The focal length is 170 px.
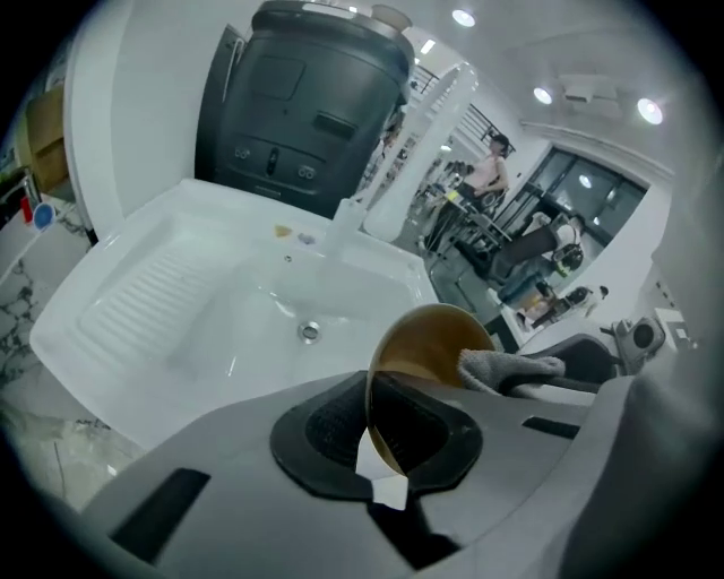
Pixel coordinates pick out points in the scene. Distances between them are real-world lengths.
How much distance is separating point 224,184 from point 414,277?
0.70 m

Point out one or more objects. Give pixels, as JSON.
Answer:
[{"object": "cloth", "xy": [502, 368]}]

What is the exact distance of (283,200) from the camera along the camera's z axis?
1.691ft

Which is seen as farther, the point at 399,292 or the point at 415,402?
the point at 399,292

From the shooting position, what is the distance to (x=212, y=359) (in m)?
0.24

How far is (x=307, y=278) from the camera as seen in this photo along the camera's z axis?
380 millimetres

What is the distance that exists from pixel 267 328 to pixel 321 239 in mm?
238

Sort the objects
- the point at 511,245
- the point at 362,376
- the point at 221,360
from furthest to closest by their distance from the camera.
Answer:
the point at 511,245 > the point at 221,360 > the point at 362,376

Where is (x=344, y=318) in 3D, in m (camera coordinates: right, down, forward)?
(-0.058, 0.082, 0.448)

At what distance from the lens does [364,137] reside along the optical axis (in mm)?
420

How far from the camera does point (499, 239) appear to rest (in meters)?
0.96

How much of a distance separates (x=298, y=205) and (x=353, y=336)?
466 mm

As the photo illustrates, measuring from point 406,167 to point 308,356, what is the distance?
38.6 cm

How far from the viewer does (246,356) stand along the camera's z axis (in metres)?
0.29

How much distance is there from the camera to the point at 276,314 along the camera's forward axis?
1.236 ft

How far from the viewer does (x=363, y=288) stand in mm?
414

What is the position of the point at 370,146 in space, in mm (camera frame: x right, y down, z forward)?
(12, -453, 460)

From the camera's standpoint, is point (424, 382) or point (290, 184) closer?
point (424, 382)
